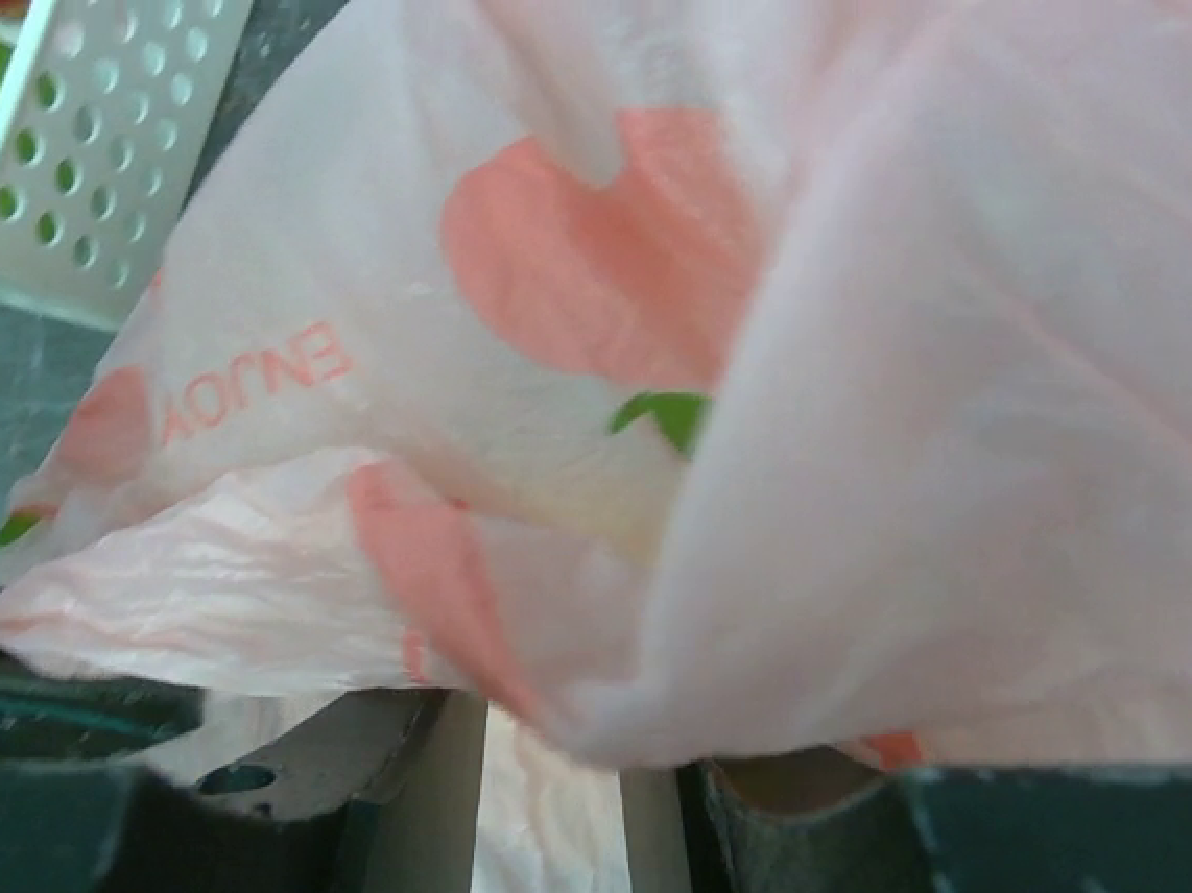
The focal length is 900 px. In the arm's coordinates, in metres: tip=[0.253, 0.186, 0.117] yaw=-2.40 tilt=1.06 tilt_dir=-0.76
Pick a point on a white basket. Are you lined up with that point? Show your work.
White basket: pixel (49, 245)
Where the gripper would land if lowered straight down: (603, 627)
Gap right in the picture ≈ -0.140 m
Gap up in the picture ≈ 0.099 m
Picture right, in the arm's axes = (cos(yaw), sin(yaw)) = (cos(-2.40), sin(-2.40)) = (-0.737, -0.675)
Picture up, in the arm's axes = (-sin(yaw), cos(yaw)) = (0.675, -0.737)
Move = gap right × picture right + gap up × picture up = -0.140 × (-0.737, -0.675) + 0.099 × (0.675, -0.737) = (0.170, 0.022) m
New position = tip + move = (0.253, 0.186) + (0.170, 0.022) = (0.423, 0.208) m
Distance to move = √(0.170² + 0.022²) = 0.171 m
Lined up (within 0.02 m)? 0.171 ≥ 0.02, so no
